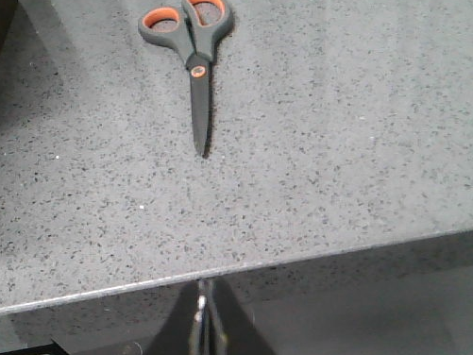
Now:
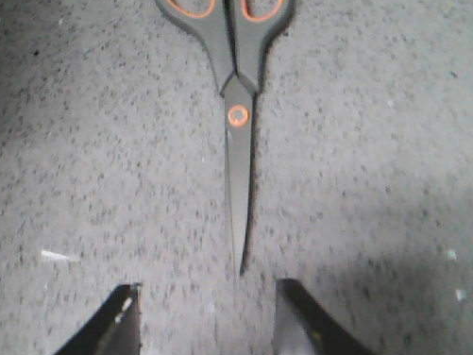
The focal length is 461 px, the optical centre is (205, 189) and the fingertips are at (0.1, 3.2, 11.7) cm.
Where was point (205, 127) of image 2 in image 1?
[176, 87]
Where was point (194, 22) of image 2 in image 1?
[166, 34]
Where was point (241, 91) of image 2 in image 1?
[200, 60]
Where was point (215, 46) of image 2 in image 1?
[181, 42]
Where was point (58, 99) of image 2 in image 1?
[70, 92]
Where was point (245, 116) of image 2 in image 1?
[204, 70]
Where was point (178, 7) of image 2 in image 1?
[155, 30]
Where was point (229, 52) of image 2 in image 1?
[191, 43]
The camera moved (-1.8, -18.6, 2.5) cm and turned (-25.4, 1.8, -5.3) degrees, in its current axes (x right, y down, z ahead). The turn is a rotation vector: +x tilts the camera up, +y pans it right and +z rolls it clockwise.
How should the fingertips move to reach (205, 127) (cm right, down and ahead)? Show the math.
Same point in image 1: (176, 87)
Lens distortion: small
With the camera's turn undone = (176, 87) rotated by (25.4, -1.8, 5.3) degrees = (176, -174)
Shift in y = -174 - 127 = -301 px
Pixels from centre = -174 - 189 = -363 px
Depth = (focal length × move down - pixels from centre × move ahead) / shift = (461 × (-18.6) - (-363) × 2.5) / (-301) = (-8574.6 - (-907.5)) / (-301) = -7667.1 / (-301) = 25.5 cm
Right of the camera = (x - centre x) × depth / focal length = (205 - 205) × 25.5 / 461 = 0.0 cm
Down from the camera = (y - centre y) × depth / focal length = (127 - 189) × 25.5 / 461 = -3.4 cm
Offset = (right, down, depth) - fingertips = (0.0, -3.4, 25.5) - (0.1, 3.2, 11.7) = (-0.1, -6.6, 13.8) cm
Between the fingers? no
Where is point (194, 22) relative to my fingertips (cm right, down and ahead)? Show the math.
Same point in image 1: (166, 34)
Lens distortion: small
With the camera's turn undone = (166, 34) rotated by (25.4, -1.8, 5.3) degrees = (167, -262)
Shift in y = -262 - 22 = -284 px
Pixels from centre = -262 - 189 = -451 px
Depth = (focal length × move down - pixels from centre × move ahead) / shift = (461 × (-18.6) - (-451) × 2.5) / (-284) = (-8574.6 - (-1127.5)) / (-284) = -7447.1 / (-284) = 26.2 cm
Right of the camera = (x - centre x) × depth / focal length = (194 - 205) × 26.2 / 461 = -0.6 cm
Down from the camera = (y - centre y) × depth / focal length = (22 - 189) × 26.2 / 461 = -9.5 cm
Offset = (right, down, depth) - fingertips = (-0.6, -9.5, 26.2) - (0.1, 3.2, 11.7) = (-0.7, -12.7, 14.5) cm
Between the fingers? no
